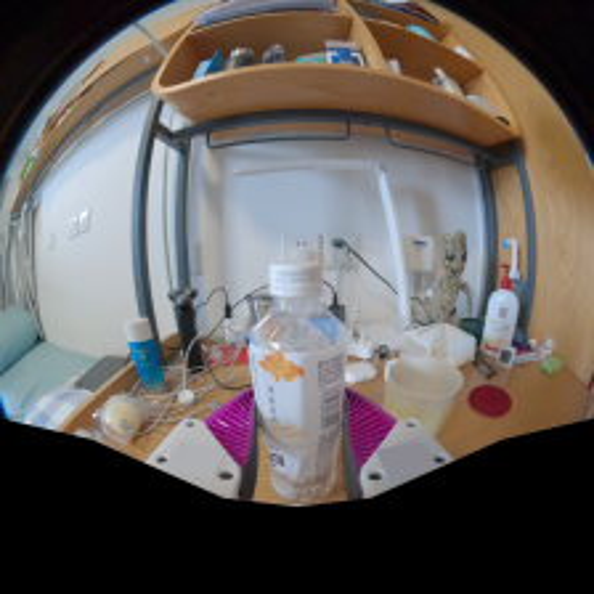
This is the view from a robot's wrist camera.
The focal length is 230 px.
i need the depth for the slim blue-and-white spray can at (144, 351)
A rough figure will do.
28 cm

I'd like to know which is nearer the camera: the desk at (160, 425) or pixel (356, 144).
the desk at (160, 425)

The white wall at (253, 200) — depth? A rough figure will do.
50 cm

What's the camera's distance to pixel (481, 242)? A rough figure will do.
51 cm

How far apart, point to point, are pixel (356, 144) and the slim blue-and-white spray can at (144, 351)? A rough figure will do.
62 cm

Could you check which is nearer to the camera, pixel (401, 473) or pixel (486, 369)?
pixel (401, 473)

